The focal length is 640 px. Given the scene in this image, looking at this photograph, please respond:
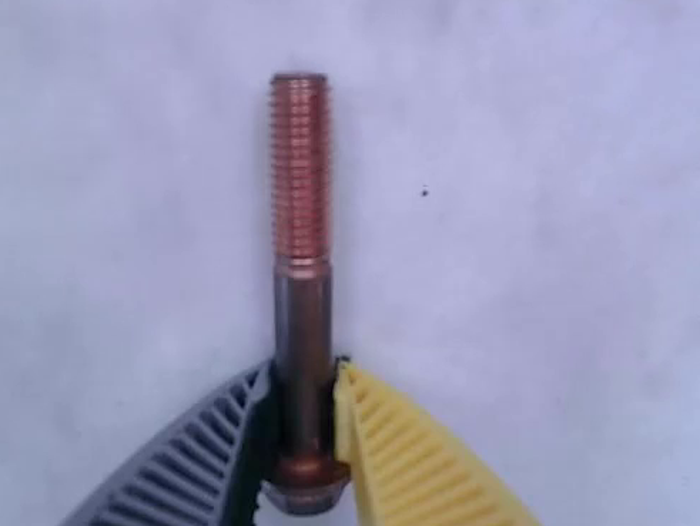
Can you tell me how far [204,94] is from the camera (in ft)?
0.374

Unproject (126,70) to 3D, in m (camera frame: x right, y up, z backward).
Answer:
(-0.039, 0.033, -0.112)

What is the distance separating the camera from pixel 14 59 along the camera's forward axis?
0.362ft

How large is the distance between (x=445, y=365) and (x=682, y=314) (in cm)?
5.1

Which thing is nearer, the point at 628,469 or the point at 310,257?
the point at 310,257

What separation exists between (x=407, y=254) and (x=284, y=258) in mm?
27

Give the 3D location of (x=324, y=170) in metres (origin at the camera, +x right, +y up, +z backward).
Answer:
(-0.004, 0.016, -0.112)

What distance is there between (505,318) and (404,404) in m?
0.033

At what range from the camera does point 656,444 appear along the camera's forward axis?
0.490 feet

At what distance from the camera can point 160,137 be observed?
116 millimetres

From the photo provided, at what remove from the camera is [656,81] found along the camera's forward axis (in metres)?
0.121

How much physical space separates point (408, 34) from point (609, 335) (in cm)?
7.5

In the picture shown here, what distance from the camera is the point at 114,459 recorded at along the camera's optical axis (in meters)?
0.138

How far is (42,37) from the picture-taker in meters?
0.109

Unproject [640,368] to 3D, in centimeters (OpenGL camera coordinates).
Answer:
(6.3, -2.3, -14.1)

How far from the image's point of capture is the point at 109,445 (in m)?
0.137

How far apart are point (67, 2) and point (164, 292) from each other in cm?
5.4

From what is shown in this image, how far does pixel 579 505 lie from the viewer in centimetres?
15.3

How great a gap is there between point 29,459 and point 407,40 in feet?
0.375
